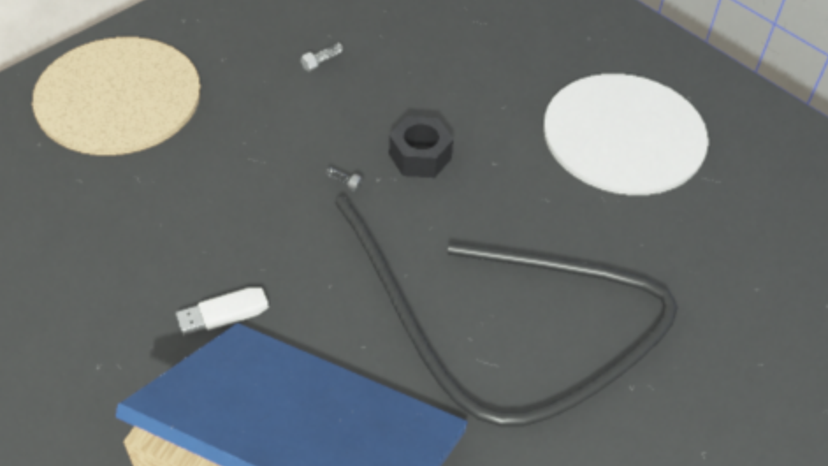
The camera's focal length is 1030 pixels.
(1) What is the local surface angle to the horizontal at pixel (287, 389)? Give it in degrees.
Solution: 31°
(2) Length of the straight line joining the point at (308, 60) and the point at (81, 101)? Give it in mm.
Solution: 138 mm
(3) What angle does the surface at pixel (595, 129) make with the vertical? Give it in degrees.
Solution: 90°
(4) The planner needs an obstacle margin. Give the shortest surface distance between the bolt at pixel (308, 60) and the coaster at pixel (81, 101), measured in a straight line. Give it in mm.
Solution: 64 mm
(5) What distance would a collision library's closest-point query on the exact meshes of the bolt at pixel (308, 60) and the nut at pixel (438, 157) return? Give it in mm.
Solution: 79 mm
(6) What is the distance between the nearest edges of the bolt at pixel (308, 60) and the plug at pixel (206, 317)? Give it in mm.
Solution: 172 mm
